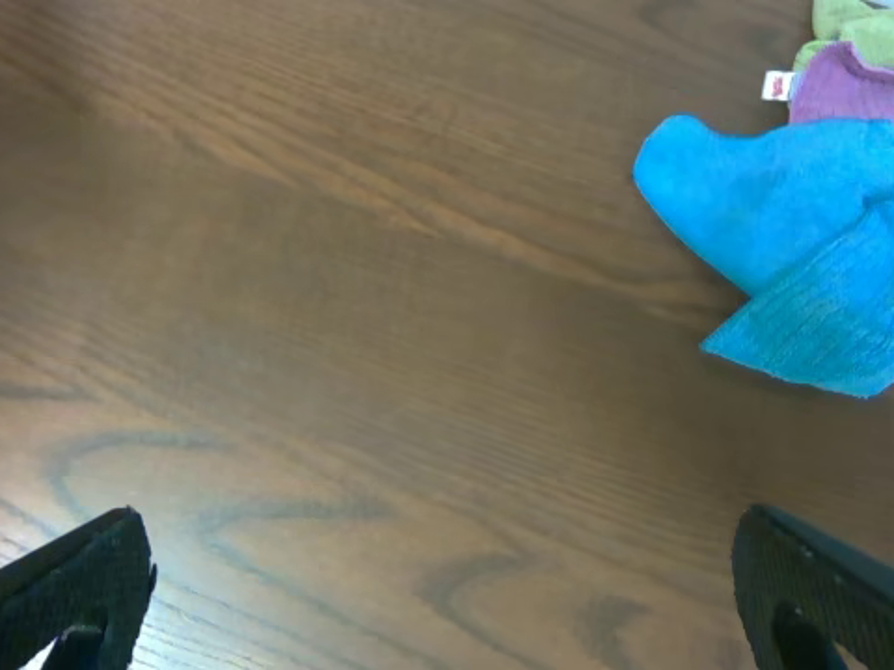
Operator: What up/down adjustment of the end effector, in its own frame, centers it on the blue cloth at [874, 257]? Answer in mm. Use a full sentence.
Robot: The up/down move of the end effector in its own frame that lines it up with the blue cloth at [874, 257] is 42 mm down.
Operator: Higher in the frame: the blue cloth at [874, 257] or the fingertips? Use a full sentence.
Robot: The blue cloth at [874, 257] is higher in the frame.
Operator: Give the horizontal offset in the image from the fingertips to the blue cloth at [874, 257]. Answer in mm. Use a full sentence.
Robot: I need to move sideways to line up with the blue cloth at [874, 257], and the move is 275 mm right.
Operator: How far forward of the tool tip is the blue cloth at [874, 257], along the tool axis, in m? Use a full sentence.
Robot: The axial distance from the jaws to the blue cloth at [874, 257] is 0.291 m.
